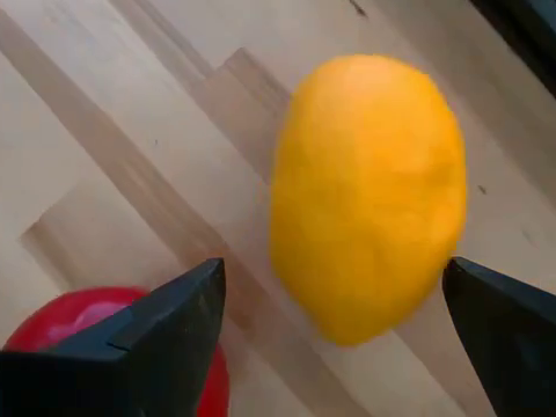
Which half of the picture (left or right) would you mask so that the lemon stays visible? -> left
To stop the red fruit @ 53,317 from being pushed sideways into the lemon, which side of the red fruit @ 53,317 should a stopper go on, left or right, as the camera sees it? -> right
For 'the gripper does not have the red fruit @ 53,317 on its ___ side' to be accurate in the camera view, which word goes in the blank, left or right? -> right
A curtain is lowered over the photo from its top edge. Which of the red fruit @ 53,317 or the lemon gets covered first? -> the lemon
